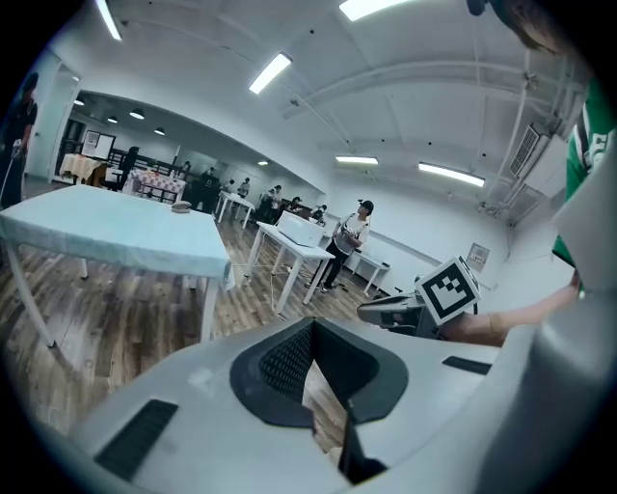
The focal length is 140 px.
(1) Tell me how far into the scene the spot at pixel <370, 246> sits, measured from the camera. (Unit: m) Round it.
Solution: 4.1
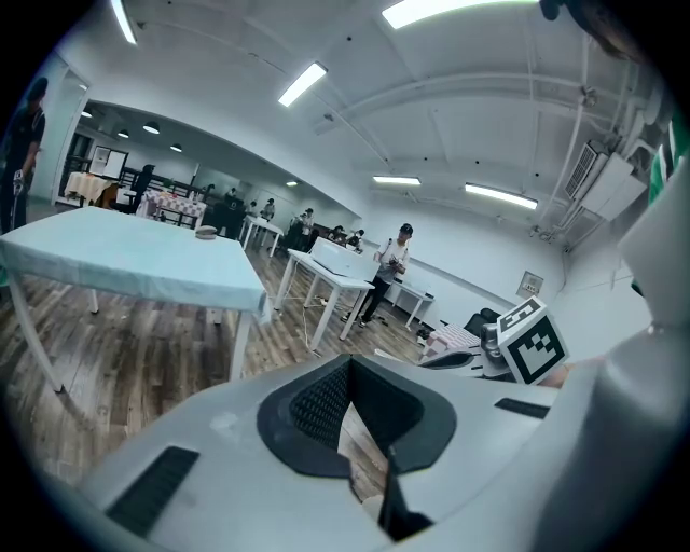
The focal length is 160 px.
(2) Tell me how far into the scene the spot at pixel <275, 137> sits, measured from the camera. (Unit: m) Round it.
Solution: 2.7
